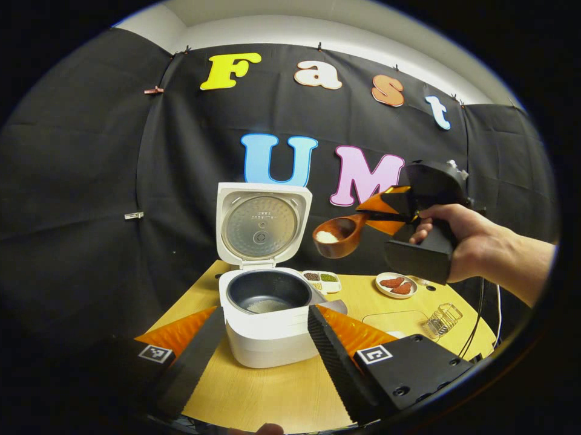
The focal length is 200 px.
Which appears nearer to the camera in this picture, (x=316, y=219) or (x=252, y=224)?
(x=252, y=224)

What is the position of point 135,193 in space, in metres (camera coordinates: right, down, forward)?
(-0.704, -0.134, 0.679)

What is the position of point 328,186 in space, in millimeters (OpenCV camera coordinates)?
(169, -152, 835)

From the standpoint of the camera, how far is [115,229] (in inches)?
22.05

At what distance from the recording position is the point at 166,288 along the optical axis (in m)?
0.80

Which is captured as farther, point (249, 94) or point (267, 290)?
point (249, 94)

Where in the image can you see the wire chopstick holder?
[443, 319]

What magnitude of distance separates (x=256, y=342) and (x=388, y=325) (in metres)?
0.44

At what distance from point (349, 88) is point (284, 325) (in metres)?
1.10

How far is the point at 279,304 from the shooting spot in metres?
0.50

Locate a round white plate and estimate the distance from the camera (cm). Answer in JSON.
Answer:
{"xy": [394, 285], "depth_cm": 70.5}

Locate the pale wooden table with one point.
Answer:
(276, 393)

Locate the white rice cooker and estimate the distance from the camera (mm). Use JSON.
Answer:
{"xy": [265, 323], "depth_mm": 269}

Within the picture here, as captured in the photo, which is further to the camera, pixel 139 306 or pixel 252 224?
pixel 139 306

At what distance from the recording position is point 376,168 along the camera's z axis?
32.26 inches

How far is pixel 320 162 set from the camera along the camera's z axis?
0.81 m

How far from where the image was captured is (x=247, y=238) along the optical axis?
49.3 cm

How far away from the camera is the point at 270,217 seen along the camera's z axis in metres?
0.49

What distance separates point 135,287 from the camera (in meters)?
0.65

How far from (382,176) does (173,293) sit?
1.24 metres

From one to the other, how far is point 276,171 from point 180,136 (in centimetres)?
48.9

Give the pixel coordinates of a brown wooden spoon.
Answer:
(341, 235)
